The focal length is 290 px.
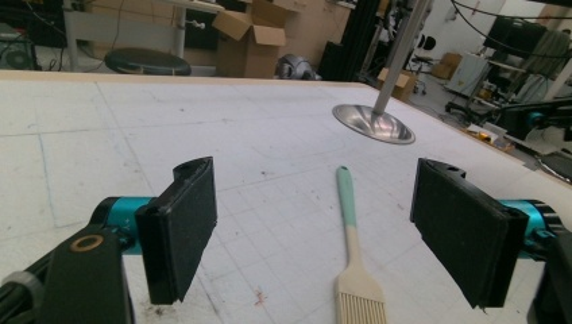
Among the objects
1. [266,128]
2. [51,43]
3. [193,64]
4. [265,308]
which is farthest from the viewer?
[193,64]

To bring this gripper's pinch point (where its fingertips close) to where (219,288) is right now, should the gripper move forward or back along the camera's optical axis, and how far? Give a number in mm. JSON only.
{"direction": "forward", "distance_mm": 62}

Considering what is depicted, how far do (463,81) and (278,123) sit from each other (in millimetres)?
4288

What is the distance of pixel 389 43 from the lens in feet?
11.436

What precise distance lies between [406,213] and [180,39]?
6.321 feet

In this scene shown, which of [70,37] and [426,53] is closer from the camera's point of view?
[70,37]

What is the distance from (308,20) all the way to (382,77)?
939mm

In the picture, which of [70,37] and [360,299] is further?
[70,37]

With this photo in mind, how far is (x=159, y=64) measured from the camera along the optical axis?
1.125m

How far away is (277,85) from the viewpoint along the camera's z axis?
56.4 cm

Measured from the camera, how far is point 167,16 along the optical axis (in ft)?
6.393

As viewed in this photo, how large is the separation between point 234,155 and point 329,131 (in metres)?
0.173

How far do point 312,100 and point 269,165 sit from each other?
0.261 metres

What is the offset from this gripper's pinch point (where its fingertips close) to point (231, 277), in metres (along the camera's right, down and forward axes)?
(-0.045, 0.067, 0.071)

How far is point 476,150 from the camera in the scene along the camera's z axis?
1.726ft

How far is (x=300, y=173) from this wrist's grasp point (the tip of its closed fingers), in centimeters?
19.7

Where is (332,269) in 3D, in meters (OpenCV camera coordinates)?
(0.034, 0.078, 0.209)

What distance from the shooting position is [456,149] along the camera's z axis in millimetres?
502

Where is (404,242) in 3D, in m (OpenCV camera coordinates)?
(0.104, 0.072, 0.254)

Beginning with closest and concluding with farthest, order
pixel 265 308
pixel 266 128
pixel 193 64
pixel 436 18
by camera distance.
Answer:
1. pixel 265 308
2. pixel 266 128
3. pixel 193 64
4. pixel 436 18

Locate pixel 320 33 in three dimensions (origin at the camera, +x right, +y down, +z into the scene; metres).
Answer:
(0.378, -1.362, 3.117)

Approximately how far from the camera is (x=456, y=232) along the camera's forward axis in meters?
0.079

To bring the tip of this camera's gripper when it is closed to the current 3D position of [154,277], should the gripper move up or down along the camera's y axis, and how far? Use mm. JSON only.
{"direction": "down", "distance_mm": 21}

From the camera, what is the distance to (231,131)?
0.352 meters

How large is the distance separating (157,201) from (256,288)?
131 mm

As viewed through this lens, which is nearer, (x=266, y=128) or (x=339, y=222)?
(x=339, y=222)

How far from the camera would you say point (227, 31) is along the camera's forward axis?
2243mm
